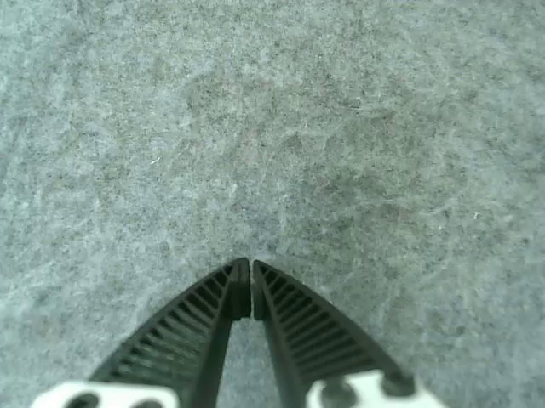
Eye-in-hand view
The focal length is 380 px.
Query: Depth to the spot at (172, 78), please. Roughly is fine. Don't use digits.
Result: one hundred seventy-one millimetres
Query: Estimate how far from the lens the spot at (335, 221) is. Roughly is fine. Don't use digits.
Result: one hundred sixty-two millimetres
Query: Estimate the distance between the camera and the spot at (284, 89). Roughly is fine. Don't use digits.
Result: one hundred seventy-six millimetres
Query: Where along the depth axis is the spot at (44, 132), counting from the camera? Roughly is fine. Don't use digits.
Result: one hundred fifty-nine millimetres
